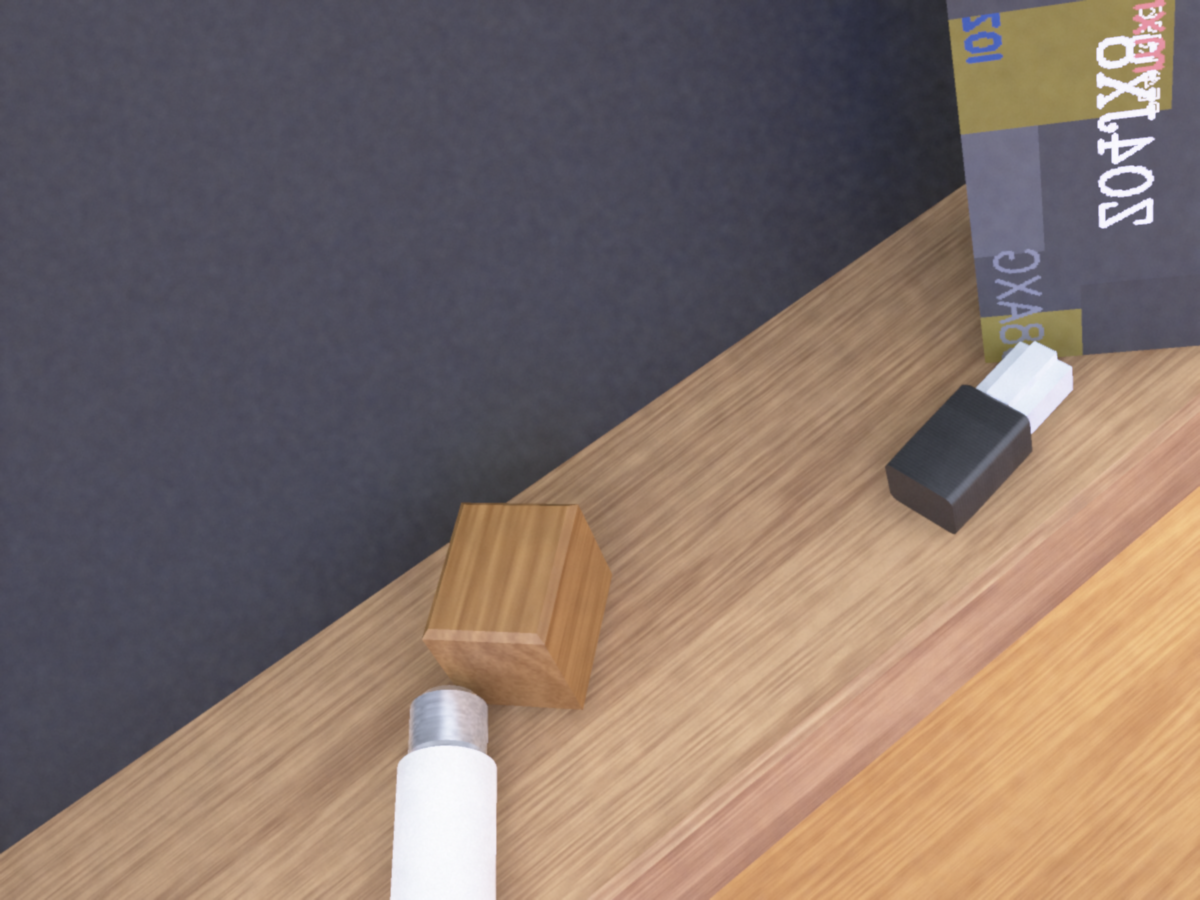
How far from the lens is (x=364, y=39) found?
0.759ft

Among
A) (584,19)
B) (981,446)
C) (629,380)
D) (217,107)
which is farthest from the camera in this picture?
(629,380)

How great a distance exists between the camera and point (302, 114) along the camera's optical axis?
0.233 meters

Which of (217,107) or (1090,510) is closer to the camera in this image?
(217,107)

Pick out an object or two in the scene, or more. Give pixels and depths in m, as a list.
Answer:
- block (520,604): 0.264 m

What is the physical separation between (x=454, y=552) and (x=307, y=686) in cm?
4.8

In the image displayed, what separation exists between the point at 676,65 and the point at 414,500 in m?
0.097

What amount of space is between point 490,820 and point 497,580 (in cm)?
4.1

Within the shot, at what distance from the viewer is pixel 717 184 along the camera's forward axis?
291mm

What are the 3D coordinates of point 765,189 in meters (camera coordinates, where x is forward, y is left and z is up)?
(0.299, -0.032, 0.051)

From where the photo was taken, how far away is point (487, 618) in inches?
10.40

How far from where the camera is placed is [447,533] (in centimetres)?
30.9

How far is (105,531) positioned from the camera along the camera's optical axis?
0.261 metres

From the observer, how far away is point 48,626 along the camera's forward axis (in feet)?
0.876

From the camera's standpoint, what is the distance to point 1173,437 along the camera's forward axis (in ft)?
0.935

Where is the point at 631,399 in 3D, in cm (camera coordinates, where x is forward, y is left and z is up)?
(31.5, -0.7, 1.0)

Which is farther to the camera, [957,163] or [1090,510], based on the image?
[957,163]

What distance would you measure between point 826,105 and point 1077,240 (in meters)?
0.055
